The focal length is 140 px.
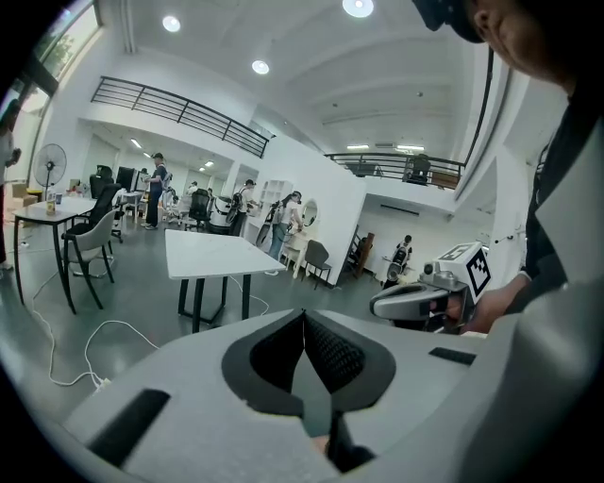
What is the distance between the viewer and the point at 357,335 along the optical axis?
0.064 meters

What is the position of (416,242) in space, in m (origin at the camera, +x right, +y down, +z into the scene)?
(3.361, 0.101, 3.513)

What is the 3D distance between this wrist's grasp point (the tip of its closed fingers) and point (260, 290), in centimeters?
201.1

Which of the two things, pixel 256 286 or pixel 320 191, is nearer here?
pixel 256 286

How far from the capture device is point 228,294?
5.130ft

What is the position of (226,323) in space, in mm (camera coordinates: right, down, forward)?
(-697, 783, 1132)

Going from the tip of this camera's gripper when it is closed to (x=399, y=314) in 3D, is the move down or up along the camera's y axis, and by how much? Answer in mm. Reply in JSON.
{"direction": "down", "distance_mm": 44}

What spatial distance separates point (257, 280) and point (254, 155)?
4547 mm

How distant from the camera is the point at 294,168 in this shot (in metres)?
3.524

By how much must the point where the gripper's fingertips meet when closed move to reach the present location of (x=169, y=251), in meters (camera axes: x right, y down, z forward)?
(-0.732, 0.012, 0.506)

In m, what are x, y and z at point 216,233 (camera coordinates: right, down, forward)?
(-2.434, -0.172, 3.735)

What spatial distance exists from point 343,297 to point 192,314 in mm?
2247

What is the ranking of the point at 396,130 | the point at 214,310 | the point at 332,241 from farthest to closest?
the point at 396,130 → the point at 332,241 → the point at 214,310

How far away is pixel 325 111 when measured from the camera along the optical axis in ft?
16.849

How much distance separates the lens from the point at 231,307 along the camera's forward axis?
1384 mm

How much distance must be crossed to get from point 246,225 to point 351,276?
3.163 metres

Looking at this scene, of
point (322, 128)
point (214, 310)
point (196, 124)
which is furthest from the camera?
point (322, 128)

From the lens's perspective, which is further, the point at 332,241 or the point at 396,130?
the point at 396,130

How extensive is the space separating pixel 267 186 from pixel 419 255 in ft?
15.774

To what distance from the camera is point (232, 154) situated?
13.360 feet

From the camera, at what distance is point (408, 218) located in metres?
3.689

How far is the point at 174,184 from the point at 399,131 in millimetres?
11136

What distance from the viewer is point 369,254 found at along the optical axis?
4480mm

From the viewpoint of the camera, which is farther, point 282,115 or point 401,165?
point 282,115

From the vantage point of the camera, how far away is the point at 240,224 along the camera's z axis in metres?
3.794

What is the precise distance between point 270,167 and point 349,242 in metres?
3.503

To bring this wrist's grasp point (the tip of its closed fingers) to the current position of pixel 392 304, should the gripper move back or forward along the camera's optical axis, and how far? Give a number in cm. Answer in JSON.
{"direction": "forward", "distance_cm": 4.6}
